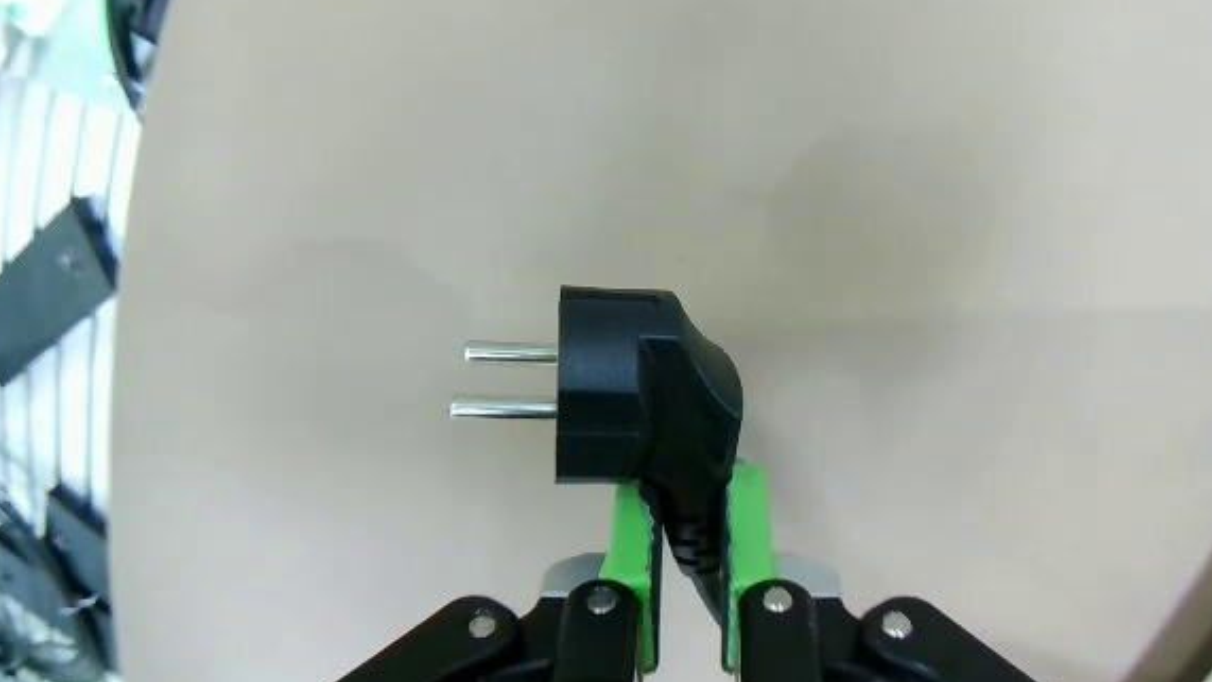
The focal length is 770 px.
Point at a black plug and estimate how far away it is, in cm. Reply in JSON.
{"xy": [648, 391], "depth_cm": 12.1}
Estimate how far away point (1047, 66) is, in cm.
18.2
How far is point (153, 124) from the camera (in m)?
0.192
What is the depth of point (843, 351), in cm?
20.6
